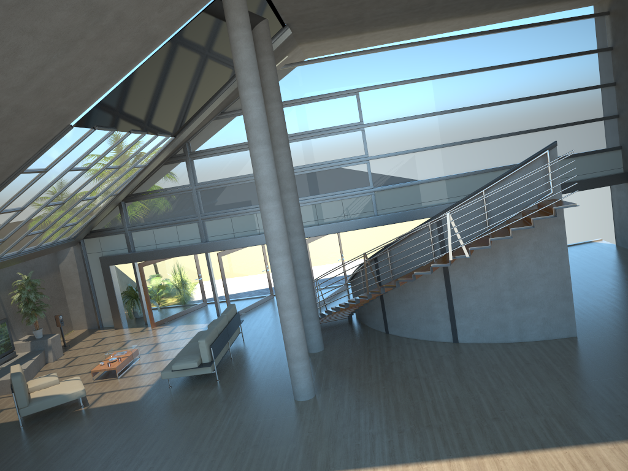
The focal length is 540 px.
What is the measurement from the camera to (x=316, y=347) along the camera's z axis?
1162cm

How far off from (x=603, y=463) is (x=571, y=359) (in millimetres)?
3123

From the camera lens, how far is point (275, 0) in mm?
10380

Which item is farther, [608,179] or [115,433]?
[608,179]

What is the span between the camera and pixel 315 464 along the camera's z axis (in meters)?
7.30

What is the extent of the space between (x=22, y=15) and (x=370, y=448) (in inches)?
265

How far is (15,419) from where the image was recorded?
10.7 m

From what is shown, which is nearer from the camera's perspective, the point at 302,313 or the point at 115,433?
the point at 115,433

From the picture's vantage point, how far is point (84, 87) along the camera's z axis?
818cm

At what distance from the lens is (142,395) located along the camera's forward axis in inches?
427

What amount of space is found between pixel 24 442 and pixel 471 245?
8531 mm

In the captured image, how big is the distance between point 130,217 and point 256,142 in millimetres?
8728

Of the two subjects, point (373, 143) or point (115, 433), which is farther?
point (373, 143)

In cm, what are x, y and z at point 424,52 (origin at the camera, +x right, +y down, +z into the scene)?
(299, -496, 1475)

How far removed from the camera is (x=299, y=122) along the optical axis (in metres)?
14.9

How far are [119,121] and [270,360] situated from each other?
5.71 m

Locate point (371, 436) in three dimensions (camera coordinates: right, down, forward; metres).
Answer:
(0.83, 2.88, 7.79)

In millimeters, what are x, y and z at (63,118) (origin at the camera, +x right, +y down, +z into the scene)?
(-3964, -1858, 8606)

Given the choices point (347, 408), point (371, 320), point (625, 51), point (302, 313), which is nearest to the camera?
point (347, 408)

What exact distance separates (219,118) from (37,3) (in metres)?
9.43

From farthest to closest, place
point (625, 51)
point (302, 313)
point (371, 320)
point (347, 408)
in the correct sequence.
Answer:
point (625, 51) > point (371, 320) > point (302, 313) > point (347, 408)

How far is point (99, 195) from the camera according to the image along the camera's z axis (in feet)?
45.4

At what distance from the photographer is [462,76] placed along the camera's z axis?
14.9m
